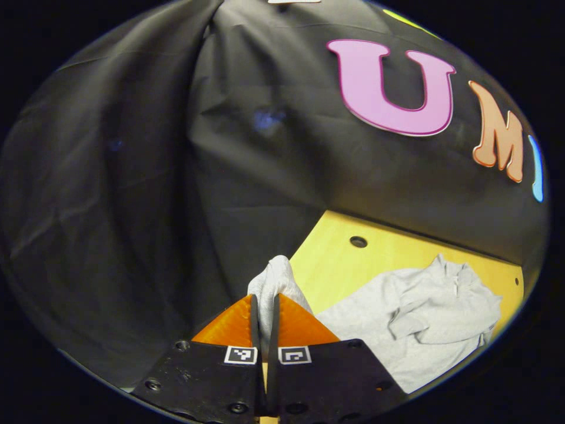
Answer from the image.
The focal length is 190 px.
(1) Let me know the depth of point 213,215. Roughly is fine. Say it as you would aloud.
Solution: sixty-one centimetres
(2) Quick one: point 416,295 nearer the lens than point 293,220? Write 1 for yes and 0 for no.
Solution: 1
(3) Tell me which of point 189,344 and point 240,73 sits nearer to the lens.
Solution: point 189,344
